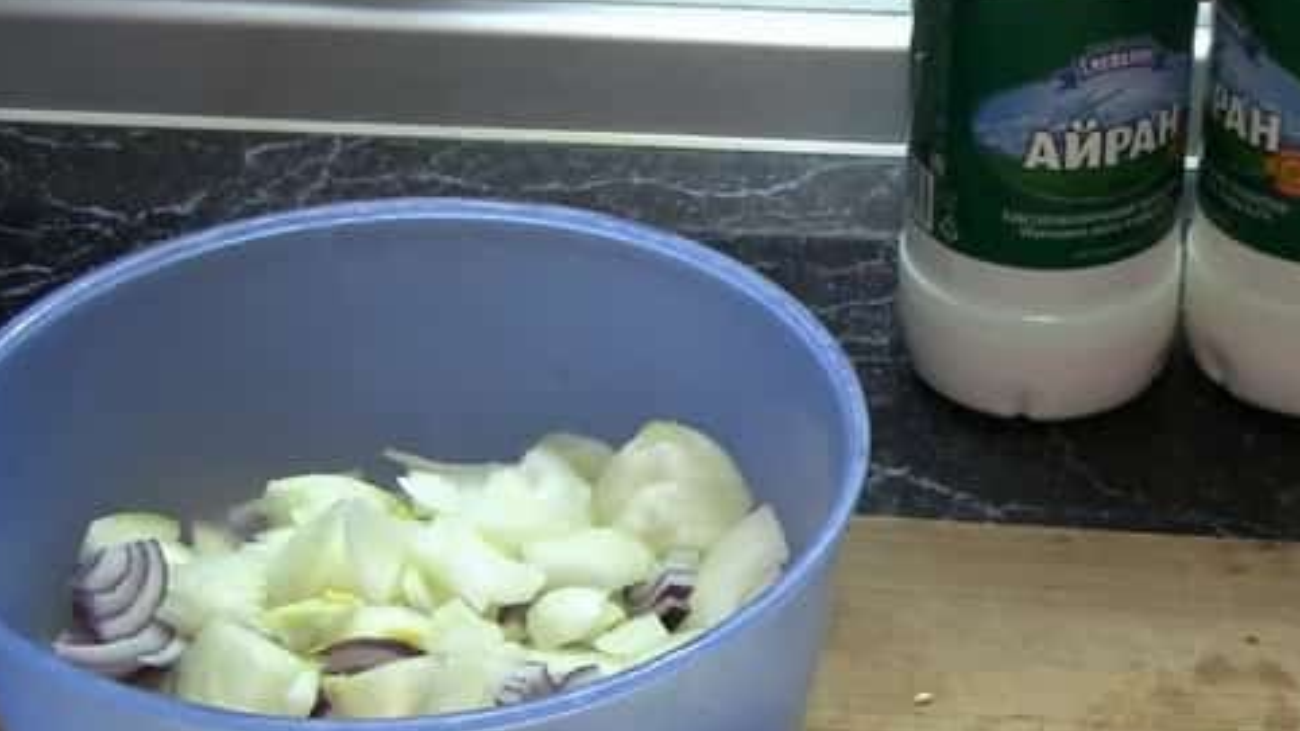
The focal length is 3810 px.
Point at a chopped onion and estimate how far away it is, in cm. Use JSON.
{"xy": [689, 478], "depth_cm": 105.1}
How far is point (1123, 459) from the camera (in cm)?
113.2
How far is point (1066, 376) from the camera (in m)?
1.127
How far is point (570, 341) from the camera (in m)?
1.088
